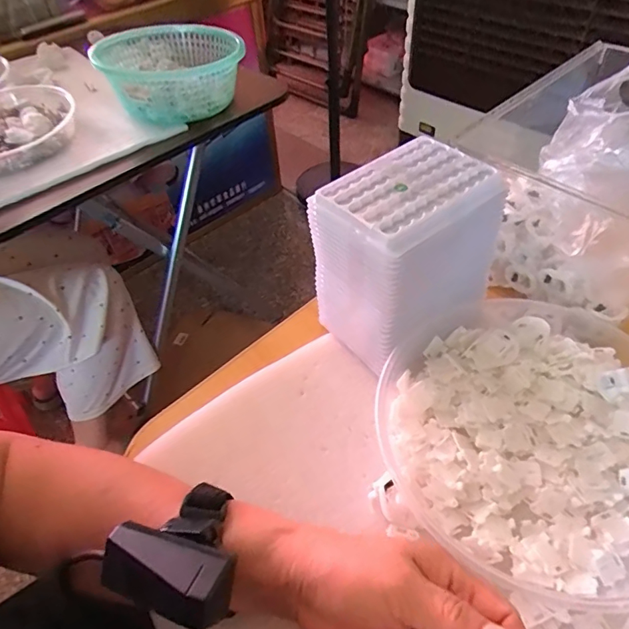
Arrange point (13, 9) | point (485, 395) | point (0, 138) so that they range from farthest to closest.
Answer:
point (13, 9), point (0, 138), point (485, 395)

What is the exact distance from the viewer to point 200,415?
37.9cm

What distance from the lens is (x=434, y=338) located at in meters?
0.40

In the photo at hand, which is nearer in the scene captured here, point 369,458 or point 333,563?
point 333,563

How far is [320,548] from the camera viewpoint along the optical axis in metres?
0.27

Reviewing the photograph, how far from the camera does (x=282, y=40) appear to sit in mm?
2214

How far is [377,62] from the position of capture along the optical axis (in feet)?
6.79

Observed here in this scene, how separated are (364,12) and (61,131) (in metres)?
1.60

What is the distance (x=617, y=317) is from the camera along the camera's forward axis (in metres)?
0.41

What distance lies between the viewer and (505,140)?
828mm

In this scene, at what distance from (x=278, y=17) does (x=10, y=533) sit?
2294mm

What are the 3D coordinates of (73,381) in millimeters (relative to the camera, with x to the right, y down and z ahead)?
(-488, 137, 944)

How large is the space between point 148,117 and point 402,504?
714 mm

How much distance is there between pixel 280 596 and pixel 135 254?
143.0 cm

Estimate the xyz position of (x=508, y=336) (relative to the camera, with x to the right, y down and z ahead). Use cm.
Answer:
(16.1, 1.8, 38.8)

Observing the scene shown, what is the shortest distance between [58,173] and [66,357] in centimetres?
35.1

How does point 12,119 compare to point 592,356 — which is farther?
point 12,119

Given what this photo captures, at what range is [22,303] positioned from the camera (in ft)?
2.60

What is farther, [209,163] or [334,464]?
[209,163]

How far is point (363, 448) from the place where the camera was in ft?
1.20

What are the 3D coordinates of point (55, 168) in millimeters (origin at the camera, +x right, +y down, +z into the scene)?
(-388, -218, 698)

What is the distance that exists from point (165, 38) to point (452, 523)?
0.88 m

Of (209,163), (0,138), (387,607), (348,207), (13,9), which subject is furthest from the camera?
(209,163)
